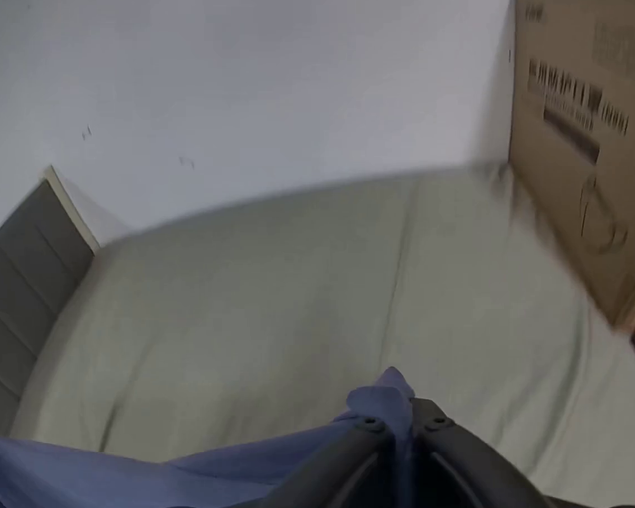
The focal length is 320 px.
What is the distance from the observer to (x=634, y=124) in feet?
0.828

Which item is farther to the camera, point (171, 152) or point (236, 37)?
point (171, 152)

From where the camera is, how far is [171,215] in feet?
3.436

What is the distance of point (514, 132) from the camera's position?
69.5 cm

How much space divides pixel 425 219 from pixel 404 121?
29.0cm

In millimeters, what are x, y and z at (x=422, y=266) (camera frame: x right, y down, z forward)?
(193, 22, 564)

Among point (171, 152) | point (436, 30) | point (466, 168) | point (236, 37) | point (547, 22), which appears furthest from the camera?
point (171, 152)

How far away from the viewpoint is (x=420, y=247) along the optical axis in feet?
1.976

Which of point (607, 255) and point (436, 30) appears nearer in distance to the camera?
point (607, 255)

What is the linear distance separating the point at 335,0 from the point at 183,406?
2.850 feet

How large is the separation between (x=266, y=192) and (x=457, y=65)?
0.633 m

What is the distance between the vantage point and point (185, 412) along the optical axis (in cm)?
47.6

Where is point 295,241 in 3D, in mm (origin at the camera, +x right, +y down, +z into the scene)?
(-51, -28, 727)

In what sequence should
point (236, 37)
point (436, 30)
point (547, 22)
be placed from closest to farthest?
point (547, 22) < point (436, 30) < point (236, 37)

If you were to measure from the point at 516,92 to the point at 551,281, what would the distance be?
51.8cm

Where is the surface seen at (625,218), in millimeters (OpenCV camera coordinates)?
(437, -63, 304)

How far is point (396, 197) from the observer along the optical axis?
0.756 meters

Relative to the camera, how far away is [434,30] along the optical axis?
0.595 meters

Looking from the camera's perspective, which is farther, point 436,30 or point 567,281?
point 436,30

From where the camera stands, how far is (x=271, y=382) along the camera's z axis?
0.476m

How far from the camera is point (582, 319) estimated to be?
0.376m

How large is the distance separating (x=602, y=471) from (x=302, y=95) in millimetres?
948

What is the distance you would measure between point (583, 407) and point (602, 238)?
0.282 meters
